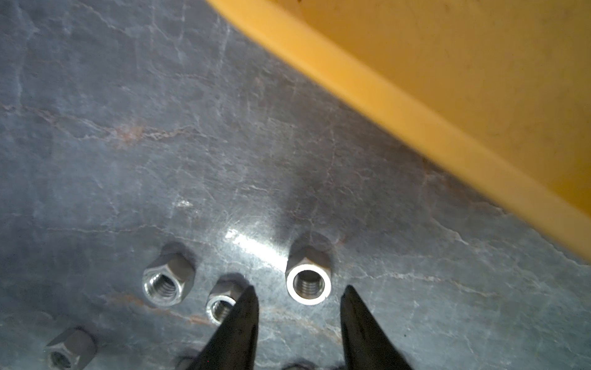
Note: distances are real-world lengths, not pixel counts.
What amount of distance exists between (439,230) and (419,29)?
0.09 meters

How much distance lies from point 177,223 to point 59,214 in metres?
0.07

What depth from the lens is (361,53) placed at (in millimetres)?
88

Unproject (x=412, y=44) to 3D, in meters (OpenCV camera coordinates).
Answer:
(0.048, -0.054, 0.085)

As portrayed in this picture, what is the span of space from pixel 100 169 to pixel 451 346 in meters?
0.22

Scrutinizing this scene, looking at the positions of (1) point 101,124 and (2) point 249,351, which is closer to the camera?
(2) point 249,351

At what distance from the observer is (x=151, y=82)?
0.10 m

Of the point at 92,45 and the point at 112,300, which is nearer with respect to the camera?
the point at 92,45

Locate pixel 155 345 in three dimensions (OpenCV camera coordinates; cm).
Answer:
(-9.3, 9.9, 14.1)

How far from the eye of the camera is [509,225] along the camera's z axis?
0.335 ft

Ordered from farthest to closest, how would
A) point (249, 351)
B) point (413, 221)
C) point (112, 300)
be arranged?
point (112, 300)
point (413, 221)
point (249, 351)

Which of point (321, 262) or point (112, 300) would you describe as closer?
point (321, 262)

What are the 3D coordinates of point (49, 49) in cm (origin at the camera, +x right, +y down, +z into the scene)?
(-11.9, -6.1, 10.1)

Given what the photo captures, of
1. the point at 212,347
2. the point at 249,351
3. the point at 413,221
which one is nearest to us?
the point at 212,347

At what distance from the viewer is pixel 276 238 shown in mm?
114

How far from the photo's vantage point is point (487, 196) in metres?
0.10

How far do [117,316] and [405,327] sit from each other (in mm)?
180

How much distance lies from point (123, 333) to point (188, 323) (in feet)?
0.16

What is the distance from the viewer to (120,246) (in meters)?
0.12

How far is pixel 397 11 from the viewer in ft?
0.27

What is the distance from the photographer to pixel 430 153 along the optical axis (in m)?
0.10

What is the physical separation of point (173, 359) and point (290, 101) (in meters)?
0.17

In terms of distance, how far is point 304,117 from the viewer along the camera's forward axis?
9.8 centimetres
